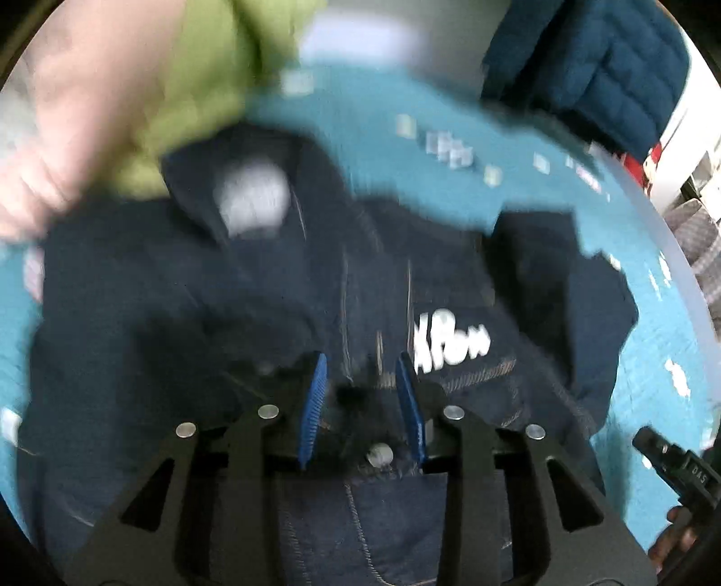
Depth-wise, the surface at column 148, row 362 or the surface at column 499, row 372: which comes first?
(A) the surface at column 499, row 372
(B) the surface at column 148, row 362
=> B
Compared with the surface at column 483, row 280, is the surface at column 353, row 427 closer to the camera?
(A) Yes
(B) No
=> A
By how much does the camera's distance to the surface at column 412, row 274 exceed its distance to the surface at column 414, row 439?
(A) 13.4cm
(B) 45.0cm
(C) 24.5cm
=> A
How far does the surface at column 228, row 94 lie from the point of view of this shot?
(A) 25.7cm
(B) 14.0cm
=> A
